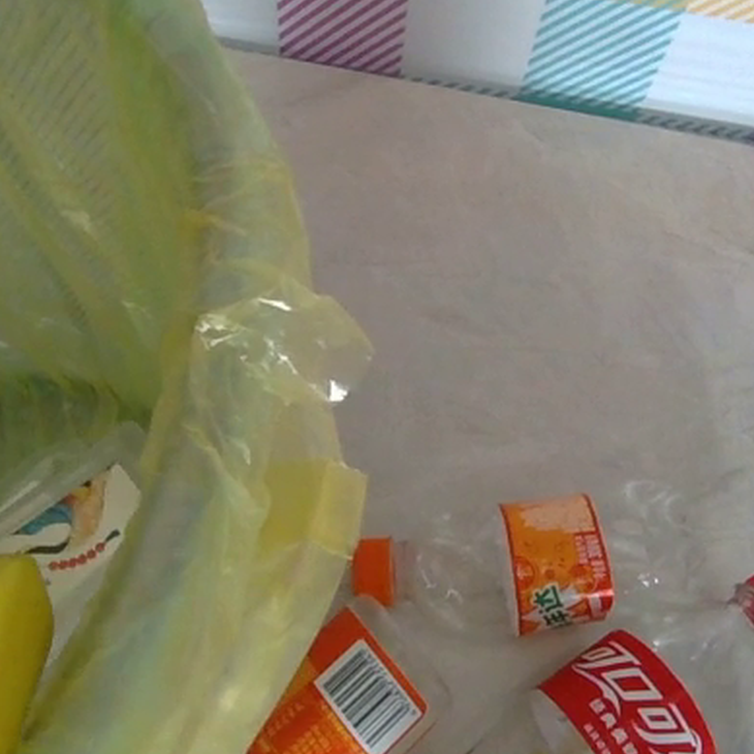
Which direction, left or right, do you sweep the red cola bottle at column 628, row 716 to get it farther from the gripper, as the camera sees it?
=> right
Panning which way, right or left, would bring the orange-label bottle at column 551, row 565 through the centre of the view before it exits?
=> right
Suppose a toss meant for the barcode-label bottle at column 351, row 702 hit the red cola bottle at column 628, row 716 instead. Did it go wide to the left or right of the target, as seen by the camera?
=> right
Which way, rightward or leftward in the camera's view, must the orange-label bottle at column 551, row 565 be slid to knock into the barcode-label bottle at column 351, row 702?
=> leftward
